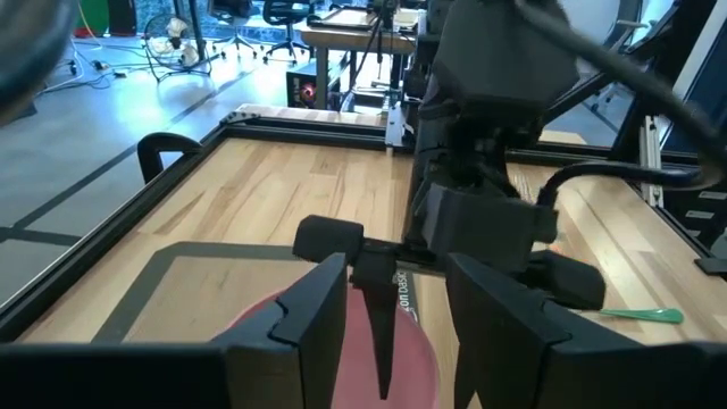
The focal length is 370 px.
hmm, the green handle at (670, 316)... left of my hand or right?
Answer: The answer is right.
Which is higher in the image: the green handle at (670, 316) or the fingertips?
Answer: The fingertips are higher in the image.
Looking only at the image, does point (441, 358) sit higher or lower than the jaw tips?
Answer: Point (441, 358) is lower in the image.
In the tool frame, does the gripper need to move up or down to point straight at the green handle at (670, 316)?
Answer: It's down in the gripper's frame.
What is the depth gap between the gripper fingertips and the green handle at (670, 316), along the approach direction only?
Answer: It's 22.7 cm.
